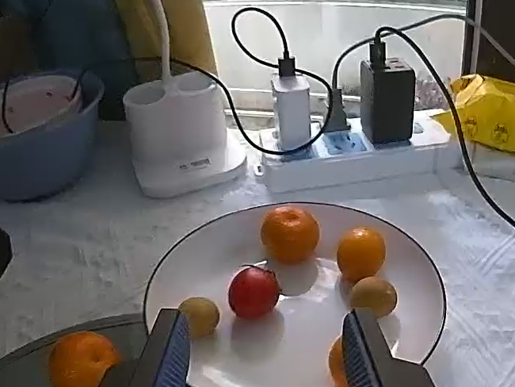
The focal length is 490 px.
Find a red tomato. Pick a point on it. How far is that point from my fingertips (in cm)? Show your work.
Where the fingertips would meet: pixel (268, 328), depth: about 12.9 cm
Red tomato: pixel (252, 291), depth: about 28.2 cm
Ahead = object depth - fingertip depth = 28.2 - 12.9 = 15.3 cm
Right of the fingertips: about -0.8 cm
Down from the fingertips: about 2.1 cm
Straight-line distance = sqrt(ahead^2 + right^2 + down^2) = sqrt(15.3^2 + (-0.8)^2 + 2.1^2) = 15.5 cm
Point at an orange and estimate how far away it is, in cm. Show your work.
Location: (291, 230)
Edge pixels: (261, 234), (319, 234)
Apparent size = 319 - 261 = 58 px
Physical size: about 3.9 cm
Distance from the camera = focal length * physical size / apparent size = 490 * 3.9 / 58 = 32.9 cm
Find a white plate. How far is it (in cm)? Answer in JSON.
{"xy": [265, 369], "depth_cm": 26.2}
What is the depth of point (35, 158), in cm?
37.7
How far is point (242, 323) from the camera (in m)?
0.291
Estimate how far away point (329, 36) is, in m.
1.681
